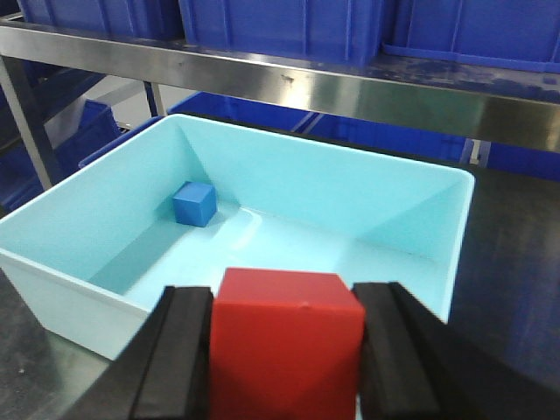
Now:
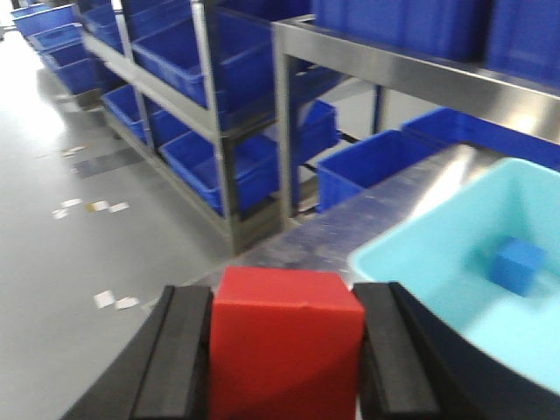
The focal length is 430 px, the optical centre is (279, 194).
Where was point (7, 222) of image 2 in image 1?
out of view
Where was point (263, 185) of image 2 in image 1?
hidden
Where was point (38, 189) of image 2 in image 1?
out of view
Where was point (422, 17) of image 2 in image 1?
[119, 4]
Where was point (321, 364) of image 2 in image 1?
moved
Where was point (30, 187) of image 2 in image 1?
out of view
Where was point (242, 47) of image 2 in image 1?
out of view
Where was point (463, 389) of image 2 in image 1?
on the gripper
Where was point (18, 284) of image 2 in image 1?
out of view
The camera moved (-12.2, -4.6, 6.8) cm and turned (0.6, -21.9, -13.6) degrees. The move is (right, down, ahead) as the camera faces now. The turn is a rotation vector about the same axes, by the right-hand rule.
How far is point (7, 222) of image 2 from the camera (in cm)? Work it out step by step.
Match in image 1: out of view, so can't triangulate
Depth ≈ 185.6 cm
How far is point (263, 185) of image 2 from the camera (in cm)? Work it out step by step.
Match in image 1: hidden, so can't triangulate
Depth ≈ 150.1 cm
